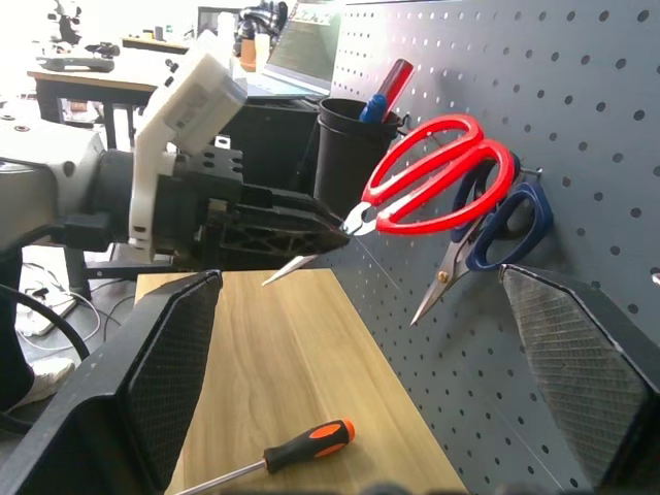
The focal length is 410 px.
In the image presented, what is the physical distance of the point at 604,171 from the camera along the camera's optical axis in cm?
23.1

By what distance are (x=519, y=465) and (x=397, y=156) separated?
0.239m

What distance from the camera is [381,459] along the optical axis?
14.22 inches

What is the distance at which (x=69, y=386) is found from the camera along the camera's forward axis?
0.198 feet

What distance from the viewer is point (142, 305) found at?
77 mm

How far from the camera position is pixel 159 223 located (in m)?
0.201

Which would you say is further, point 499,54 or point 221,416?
point 221,416

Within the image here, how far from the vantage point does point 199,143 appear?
18.6 centimetres

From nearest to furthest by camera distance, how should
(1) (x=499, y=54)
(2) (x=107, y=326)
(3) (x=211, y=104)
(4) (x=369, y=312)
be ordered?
(3) (x=211, y=104) < (1) (x=499, y=54) < (4) (x=369, y=312) < (2) (x=107, y=326)

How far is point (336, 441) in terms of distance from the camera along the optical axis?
0.351 m

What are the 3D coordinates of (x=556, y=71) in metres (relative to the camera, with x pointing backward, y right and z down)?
(-0.257, 0.148, -0.113)

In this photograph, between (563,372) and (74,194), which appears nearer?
(563,372)

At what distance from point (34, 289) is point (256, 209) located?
142.1 centimetres

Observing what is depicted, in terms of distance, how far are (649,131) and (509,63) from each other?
0.115m

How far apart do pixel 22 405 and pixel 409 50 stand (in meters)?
1.164

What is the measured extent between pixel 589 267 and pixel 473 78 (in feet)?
0.579

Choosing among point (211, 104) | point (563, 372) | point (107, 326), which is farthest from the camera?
point (107, 326)

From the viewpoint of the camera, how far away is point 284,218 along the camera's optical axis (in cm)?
23.0

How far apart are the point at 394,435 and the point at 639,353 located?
1.181 ft

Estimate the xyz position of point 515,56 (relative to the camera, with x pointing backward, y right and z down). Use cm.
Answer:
(-28.7, 13.5, -13.7)

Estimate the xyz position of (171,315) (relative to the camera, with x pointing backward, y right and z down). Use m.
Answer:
(-0.075, -0.029, 0.012)

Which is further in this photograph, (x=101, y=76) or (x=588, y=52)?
(x=101, y=76)

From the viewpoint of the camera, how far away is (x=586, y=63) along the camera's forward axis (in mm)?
241
